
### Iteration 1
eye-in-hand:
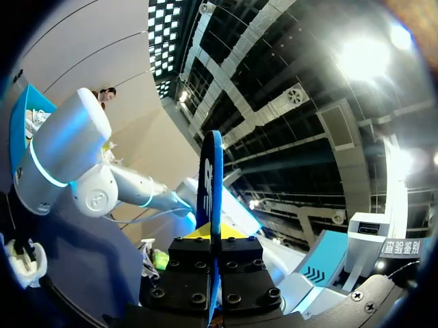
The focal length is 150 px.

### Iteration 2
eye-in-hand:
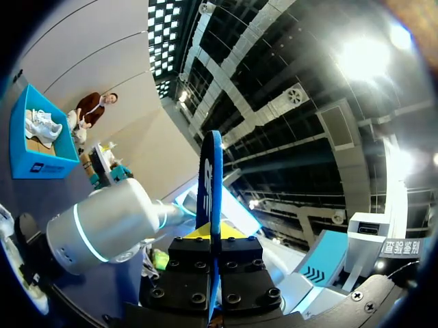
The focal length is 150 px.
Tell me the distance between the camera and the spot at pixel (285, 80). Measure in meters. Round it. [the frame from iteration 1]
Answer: Approximately 4.0 m
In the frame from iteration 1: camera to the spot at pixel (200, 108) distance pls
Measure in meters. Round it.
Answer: Approximately 8.0 m
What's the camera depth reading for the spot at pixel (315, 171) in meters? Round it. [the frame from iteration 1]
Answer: Approximately 5.0 m
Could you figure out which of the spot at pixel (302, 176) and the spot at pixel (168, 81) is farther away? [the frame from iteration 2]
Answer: The spot at pixel (168, 81)
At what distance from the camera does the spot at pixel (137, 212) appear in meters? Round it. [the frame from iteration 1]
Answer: Approximately 1.8 m
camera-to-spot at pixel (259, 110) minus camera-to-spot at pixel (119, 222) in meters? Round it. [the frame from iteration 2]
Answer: Approximately 5.3 m
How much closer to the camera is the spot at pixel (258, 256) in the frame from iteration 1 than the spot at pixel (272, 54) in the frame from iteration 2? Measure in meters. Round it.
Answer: 3.5 m
